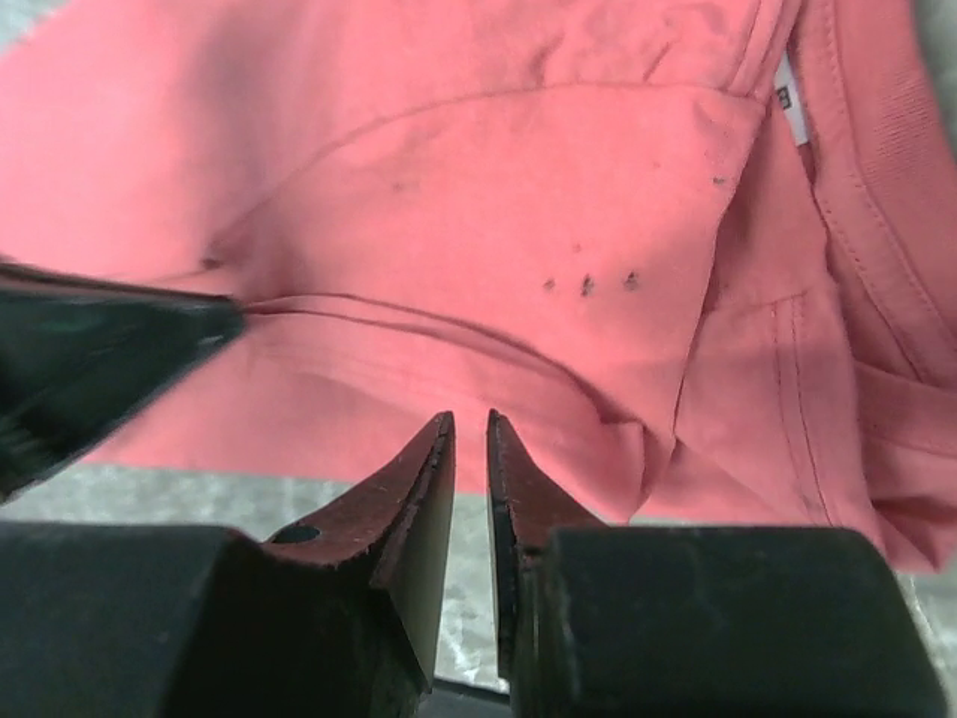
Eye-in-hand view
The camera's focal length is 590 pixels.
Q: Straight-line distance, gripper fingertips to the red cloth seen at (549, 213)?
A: Something like 7.2 cm.
